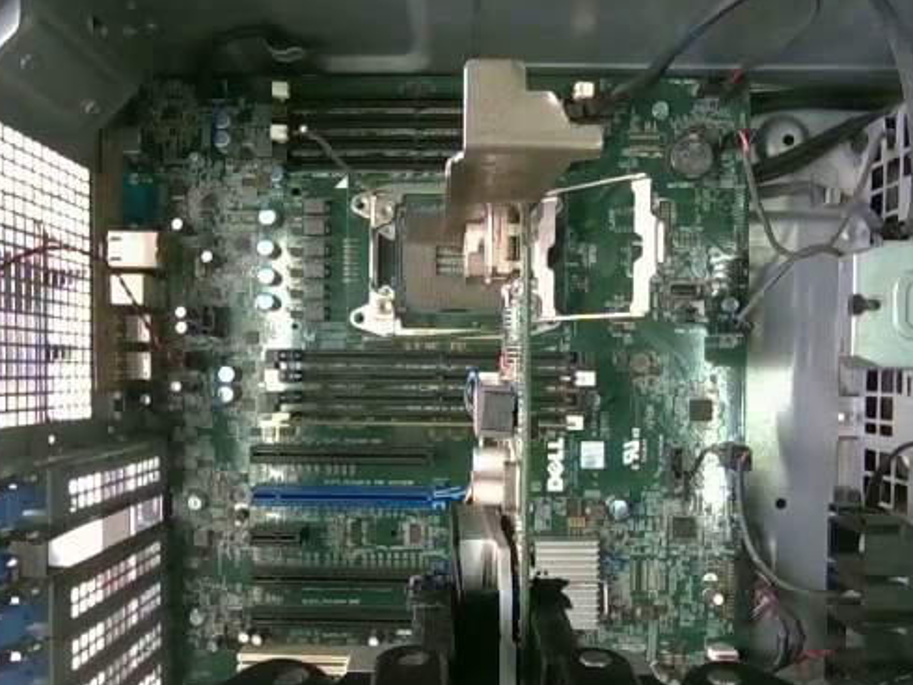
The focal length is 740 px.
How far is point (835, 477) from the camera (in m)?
0.373
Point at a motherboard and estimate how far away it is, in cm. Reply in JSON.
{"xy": [349, 376], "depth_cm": 36.1}
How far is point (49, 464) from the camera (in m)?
0.264
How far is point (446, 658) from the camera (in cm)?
11.2
